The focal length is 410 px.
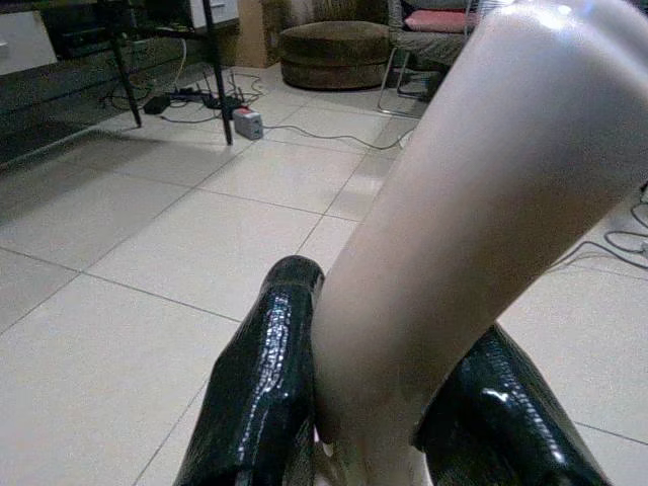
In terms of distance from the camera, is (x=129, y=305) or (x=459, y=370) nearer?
(x=459, y=370)

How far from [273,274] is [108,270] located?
1.118 m

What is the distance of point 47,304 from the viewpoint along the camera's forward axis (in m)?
0.961

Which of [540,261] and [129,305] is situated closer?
[540,261]

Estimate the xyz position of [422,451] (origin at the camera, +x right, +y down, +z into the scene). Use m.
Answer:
(0.017, 0.037, 0.070)

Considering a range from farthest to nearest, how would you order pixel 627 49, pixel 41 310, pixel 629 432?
pixel 41 310
pixel 629 432
pixel 627 49

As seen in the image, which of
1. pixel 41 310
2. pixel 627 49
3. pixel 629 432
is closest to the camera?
pixel 627 49

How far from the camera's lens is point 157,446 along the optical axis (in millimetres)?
716

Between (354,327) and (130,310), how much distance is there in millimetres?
1013

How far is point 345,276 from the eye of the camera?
61 mm

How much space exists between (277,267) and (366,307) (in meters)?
0.029

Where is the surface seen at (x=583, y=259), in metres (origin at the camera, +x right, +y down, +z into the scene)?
(0.675, 0.057, 1.058)

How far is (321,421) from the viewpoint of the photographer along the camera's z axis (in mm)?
68

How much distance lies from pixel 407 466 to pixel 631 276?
1.202 meters

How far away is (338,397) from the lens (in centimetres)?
6.3

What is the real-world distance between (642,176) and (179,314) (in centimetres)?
97.6

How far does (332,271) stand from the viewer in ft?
0.215

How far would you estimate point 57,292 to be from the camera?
99.0 centimetres

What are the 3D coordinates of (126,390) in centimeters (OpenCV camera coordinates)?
(-39.1, 29.9, 79.5)

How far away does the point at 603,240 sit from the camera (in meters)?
1.118

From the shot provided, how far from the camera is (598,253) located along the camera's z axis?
107.7 centimetres
